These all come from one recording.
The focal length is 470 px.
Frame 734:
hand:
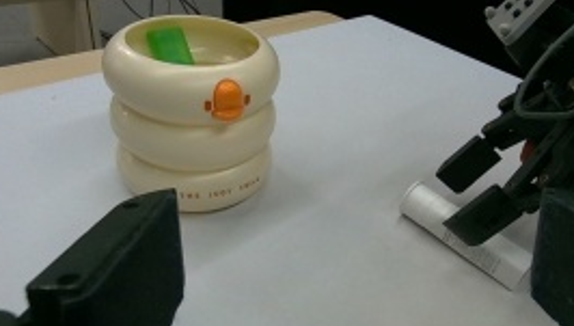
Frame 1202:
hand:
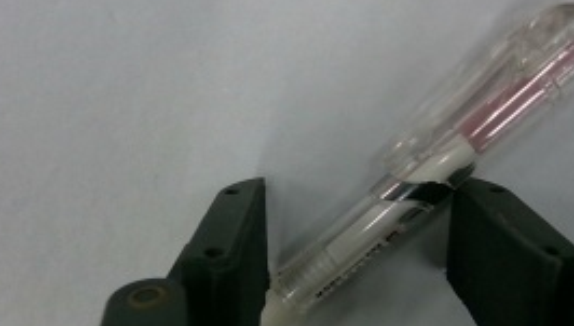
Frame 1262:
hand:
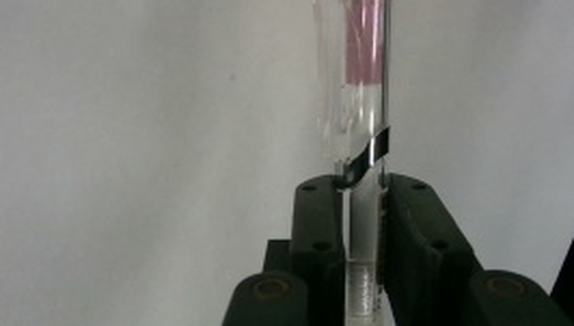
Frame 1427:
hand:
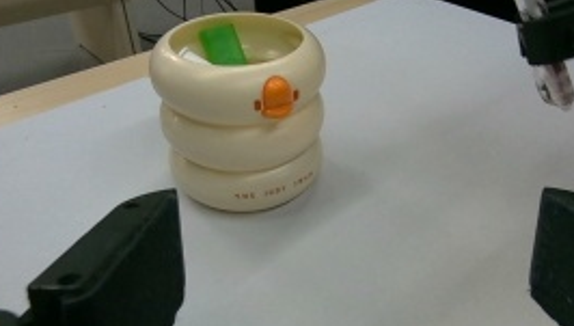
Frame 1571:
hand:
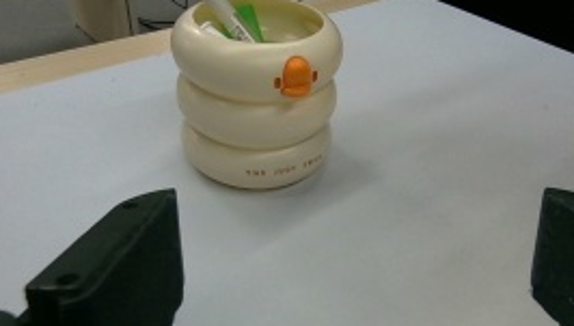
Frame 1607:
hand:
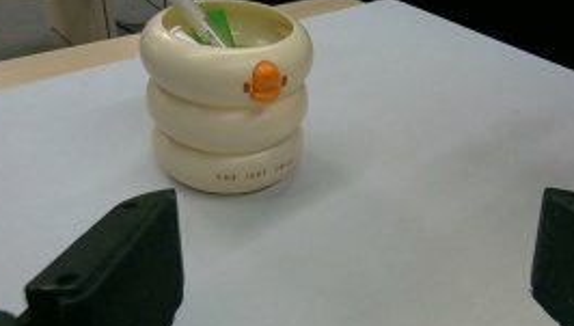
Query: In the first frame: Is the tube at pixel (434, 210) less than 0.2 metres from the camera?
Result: no
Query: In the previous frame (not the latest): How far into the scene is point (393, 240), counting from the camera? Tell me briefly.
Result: It's roughly 0.276 metres from the lens.
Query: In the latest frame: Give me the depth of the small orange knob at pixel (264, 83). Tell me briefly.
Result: 0.252 metres, roughly.
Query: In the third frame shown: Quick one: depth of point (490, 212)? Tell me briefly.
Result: I'd say 0.168 metres.
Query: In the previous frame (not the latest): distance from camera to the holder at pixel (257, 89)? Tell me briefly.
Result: Depth: 0.254 metres.
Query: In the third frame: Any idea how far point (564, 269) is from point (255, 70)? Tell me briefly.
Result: Around 0.143 metres, point to point.
